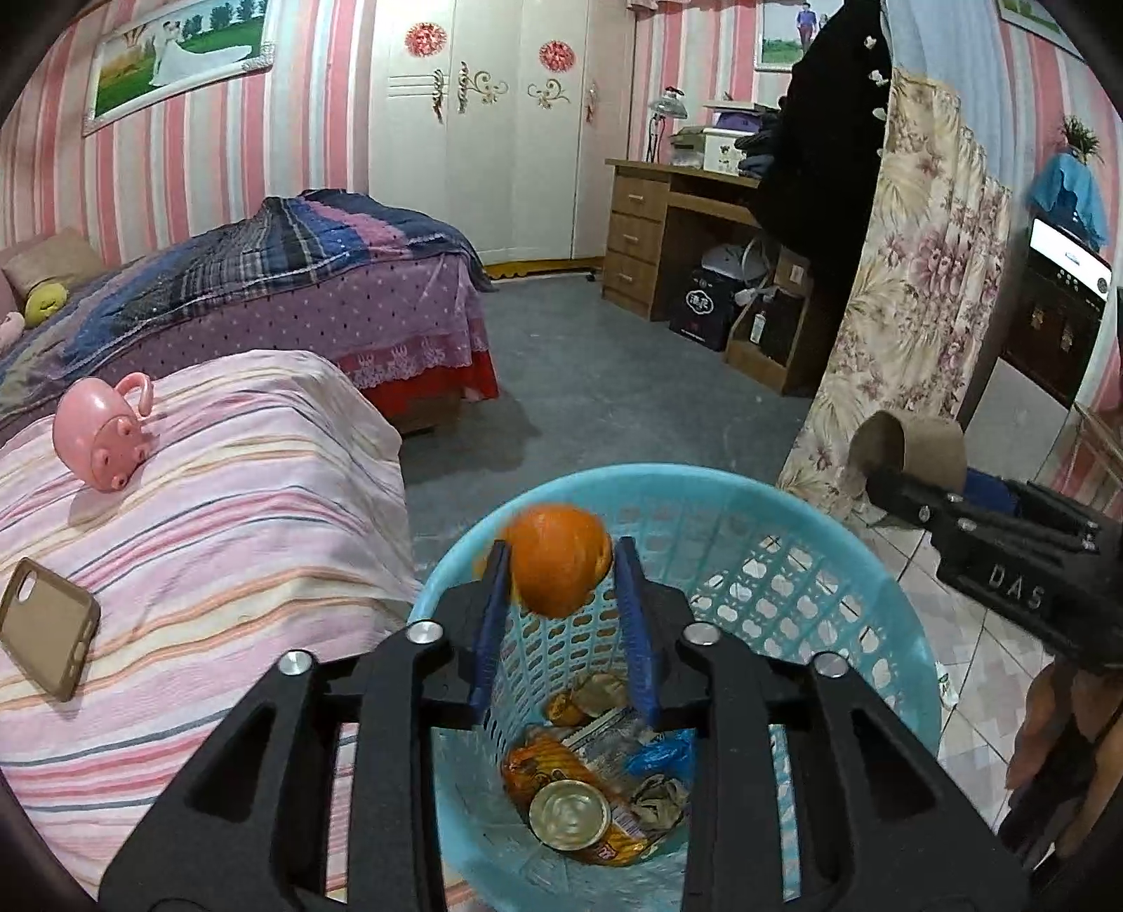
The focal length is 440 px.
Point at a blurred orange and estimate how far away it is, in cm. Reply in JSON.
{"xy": [555, 562], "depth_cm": 11.0}
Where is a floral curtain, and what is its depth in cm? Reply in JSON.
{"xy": [913, 316], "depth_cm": 47.8}
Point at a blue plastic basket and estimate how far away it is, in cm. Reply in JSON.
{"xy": [878, 583], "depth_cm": 18.1}
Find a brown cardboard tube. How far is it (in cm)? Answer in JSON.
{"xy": [913, 450], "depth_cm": 13.5}
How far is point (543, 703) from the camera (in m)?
0.315
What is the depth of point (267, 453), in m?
0.243
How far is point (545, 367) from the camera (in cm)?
146.6
